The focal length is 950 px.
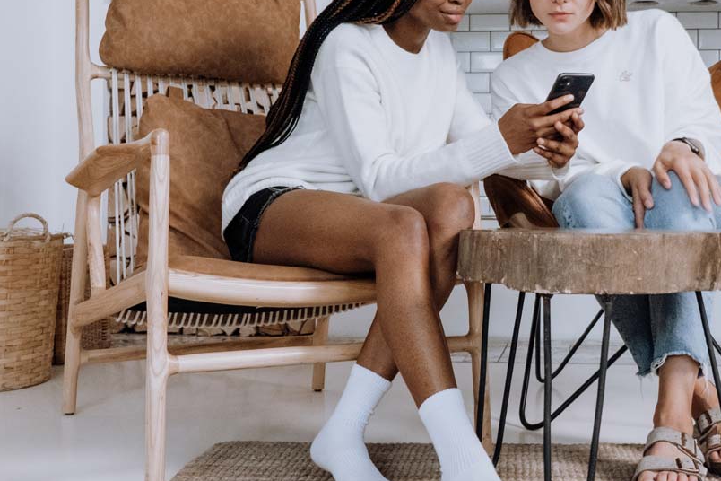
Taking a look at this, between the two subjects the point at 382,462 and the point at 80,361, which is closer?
the point at 382,462

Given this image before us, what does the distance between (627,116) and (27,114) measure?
217cm

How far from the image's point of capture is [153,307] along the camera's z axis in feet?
5.01

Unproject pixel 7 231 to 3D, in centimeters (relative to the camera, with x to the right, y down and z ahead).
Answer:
(-91, -3, 261)

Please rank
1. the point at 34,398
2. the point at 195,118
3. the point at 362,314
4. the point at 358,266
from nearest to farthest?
the point at 358,266
the point at 195,118
the point at 34,398
the point at 362,314

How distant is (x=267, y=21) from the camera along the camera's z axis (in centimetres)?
217

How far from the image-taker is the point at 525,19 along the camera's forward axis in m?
1.80

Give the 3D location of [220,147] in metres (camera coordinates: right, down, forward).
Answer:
(-0.29, -0.19, 2.02)

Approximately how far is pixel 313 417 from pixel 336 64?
0.86 meters

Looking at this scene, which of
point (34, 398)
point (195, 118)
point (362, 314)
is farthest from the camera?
point (362, 314)

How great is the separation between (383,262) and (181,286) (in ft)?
1.10

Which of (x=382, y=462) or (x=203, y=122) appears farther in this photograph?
(x=203, y=122)

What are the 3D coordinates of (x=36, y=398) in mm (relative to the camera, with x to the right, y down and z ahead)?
(-764, 374, 2407)

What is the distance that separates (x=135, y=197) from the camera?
2.22 meters

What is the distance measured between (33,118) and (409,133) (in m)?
1.96

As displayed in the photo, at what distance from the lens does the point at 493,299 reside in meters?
3.14

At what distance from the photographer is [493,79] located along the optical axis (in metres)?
1.90

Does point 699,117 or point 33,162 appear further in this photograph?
point 33,162

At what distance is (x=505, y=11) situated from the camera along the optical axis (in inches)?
128

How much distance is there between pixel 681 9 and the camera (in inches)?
127

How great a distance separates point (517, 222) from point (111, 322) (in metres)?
1.68

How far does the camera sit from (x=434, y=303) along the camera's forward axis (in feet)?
4.66

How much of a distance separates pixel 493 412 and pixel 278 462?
646 mm
